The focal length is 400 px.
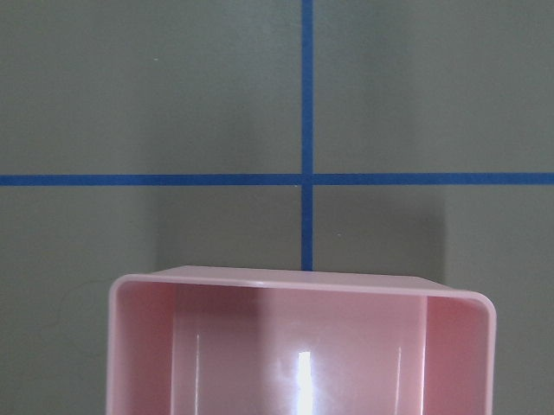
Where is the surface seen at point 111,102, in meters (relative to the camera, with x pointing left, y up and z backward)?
(0.154, 0.096, -0.369)

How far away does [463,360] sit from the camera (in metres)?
0.285

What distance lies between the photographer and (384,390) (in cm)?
35.3

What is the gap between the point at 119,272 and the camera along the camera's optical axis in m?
0.371

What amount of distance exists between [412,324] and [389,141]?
16.3 cm

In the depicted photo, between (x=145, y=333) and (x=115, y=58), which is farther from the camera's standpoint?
(x=115, y=58)

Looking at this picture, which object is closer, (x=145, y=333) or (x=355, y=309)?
(x=145, y=333)

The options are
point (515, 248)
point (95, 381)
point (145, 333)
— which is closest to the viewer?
point (145, 333)

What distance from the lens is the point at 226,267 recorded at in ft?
1.195

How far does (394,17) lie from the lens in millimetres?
352

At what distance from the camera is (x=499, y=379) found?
35.0 cm

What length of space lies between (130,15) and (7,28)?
120mm

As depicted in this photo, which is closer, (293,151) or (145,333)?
(145,333)

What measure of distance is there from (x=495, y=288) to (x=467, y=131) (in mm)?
139

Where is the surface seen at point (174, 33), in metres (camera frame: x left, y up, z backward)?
(0.094, 0.158, -0.365)

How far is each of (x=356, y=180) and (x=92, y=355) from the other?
29.4 centimetres

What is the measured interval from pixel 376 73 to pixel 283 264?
0.621 feet

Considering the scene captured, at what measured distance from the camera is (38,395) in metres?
0.378

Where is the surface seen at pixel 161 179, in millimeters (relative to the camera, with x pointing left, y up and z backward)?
(107, 25, -367)

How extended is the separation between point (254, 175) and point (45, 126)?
20.2 centimetres

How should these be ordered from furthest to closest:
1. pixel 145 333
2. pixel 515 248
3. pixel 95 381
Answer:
1. pixel 95 381
2. pixel 515 248
3. pixel 145 333

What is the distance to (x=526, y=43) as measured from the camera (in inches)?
13.56

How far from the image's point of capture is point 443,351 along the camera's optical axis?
1.050 ft
